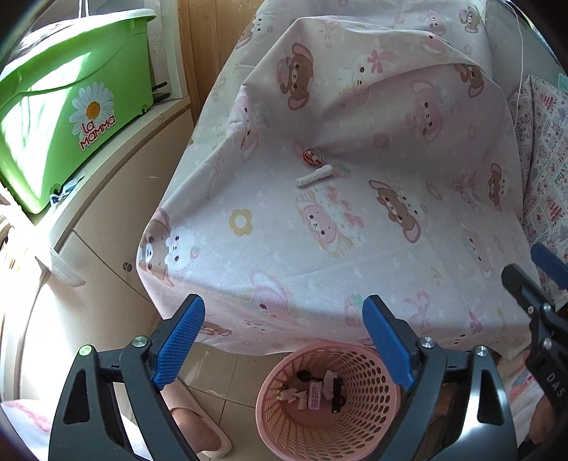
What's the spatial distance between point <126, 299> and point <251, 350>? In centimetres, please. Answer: 30.3cm
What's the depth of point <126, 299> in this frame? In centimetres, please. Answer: 37.9cm
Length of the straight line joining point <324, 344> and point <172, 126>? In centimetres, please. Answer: 56.9cm
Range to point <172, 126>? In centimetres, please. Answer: 43.2cm
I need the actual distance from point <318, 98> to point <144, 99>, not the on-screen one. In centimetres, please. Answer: 41.5cm
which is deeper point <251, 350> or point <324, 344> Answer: point <251, 350>
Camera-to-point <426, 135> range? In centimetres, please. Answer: 22.3cm
